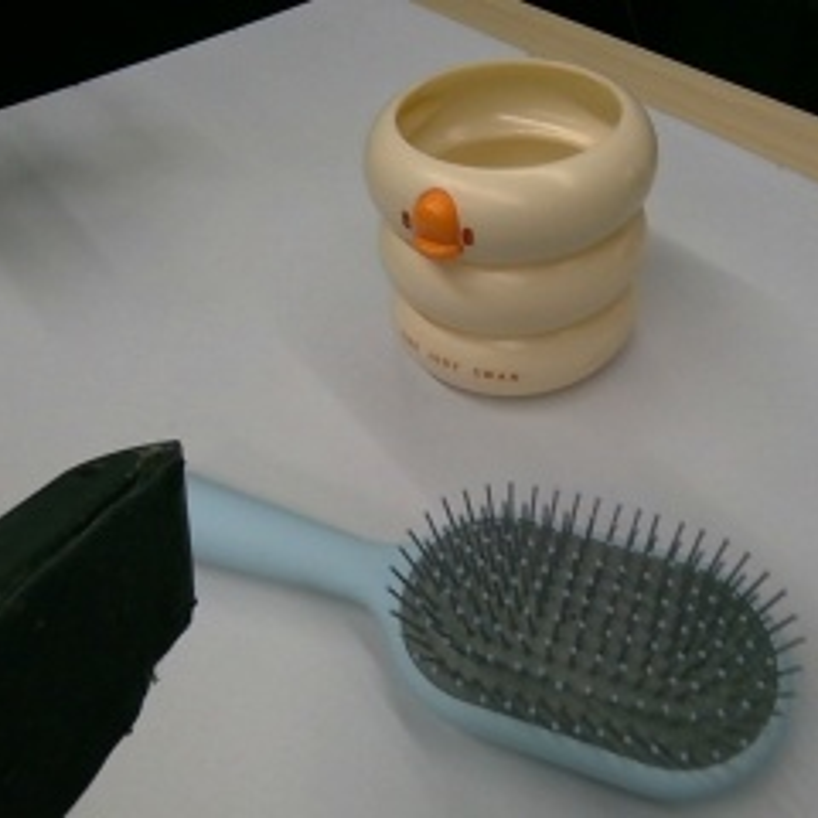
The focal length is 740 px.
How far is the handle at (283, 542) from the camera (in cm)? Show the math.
True size ≈ 2.2 cm
Edge pixels: (271, 577), (294, 512)
Size in pixels = √((294 − 271)² + (577 − 512)²) = 69 px
Depth = focal length × true size ÷ size in pixels = 740 × 2.2 ÷ 69 = 23.6 cm
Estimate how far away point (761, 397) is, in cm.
29.4
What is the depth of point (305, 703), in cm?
22.5
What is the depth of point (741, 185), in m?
0.39
